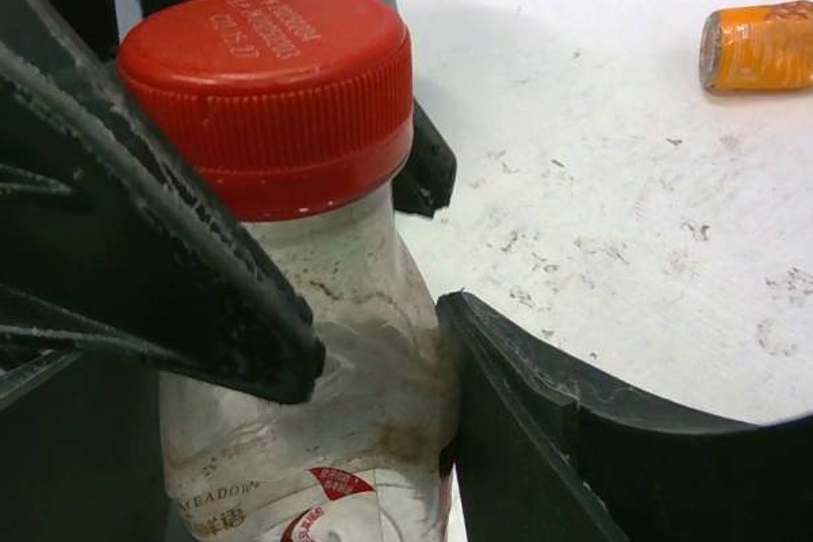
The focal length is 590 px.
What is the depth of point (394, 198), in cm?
11.8
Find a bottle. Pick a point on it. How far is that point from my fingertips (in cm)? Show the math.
Where the fingertips would meet: at (316, 301), depth ~ 14.9 cm
Bottle: at (777, 46), depth ~ 44.7 cm
Ahead = object depth - fingertip depth = 44.7 - 14.9 = 29.8 cm
Right of the fingertips ~ 34.8 cm
Down from the fingertips ~ -15.9 cm
Straight-line distance = sqrt(ahead**2 + right**2 + down**2) = sqrt(29.8**2 + 34.8**2 + (-15.9)**2) = 48.5 cm
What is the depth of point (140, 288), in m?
0.069
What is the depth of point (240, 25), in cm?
8.0
